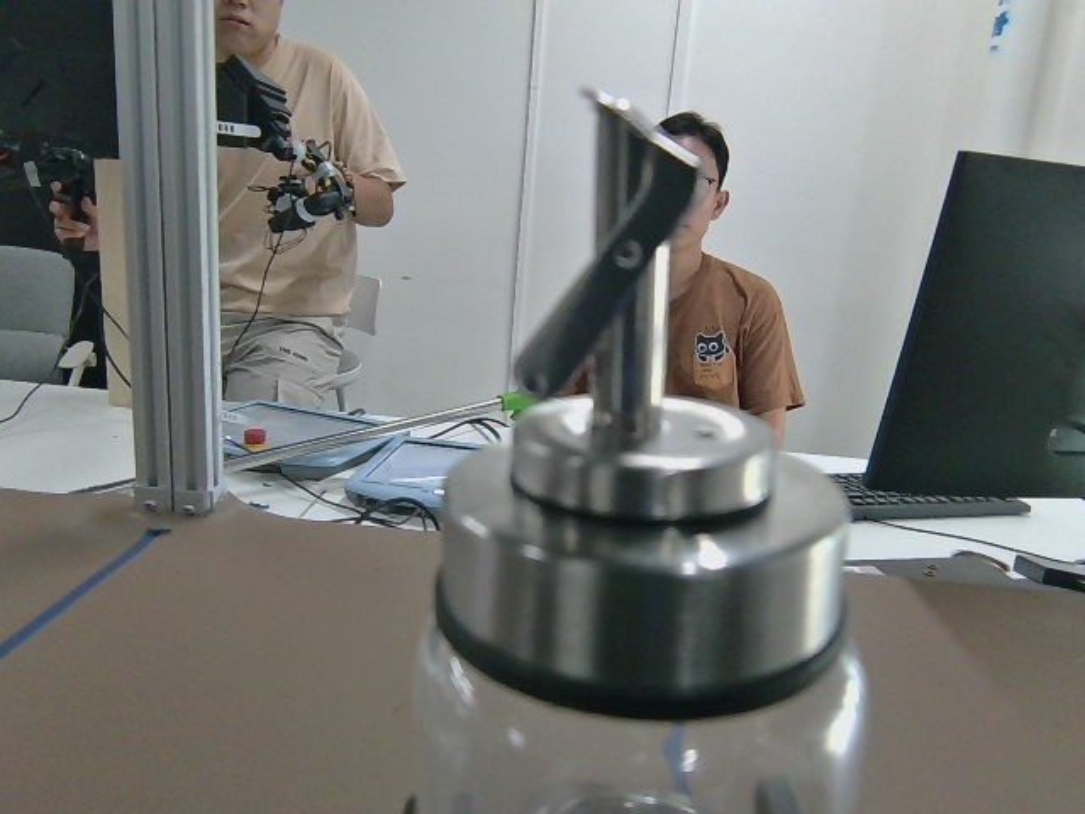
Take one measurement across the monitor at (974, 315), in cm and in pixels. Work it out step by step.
True size ≈ 32.7 cm
Opposite edges: (974, 153), (974, 494)
Size in pixels = 494 - 153 = 341 px
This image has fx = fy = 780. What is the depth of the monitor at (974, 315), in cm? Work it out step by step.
Depth = focal length * true size / size in pixels = 780 * 32.7 / 341 = 74.8 cm
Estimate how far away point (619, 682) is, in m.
0.204
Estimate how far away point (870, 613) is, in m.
0.590
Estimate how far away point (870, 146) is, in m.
2.374
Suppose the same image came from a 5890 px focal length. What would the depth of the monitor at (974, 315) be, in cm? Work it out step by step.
Depth = focal length * true size / size in pixels = 5890 * 32.7 / 341 = 564.8 cm
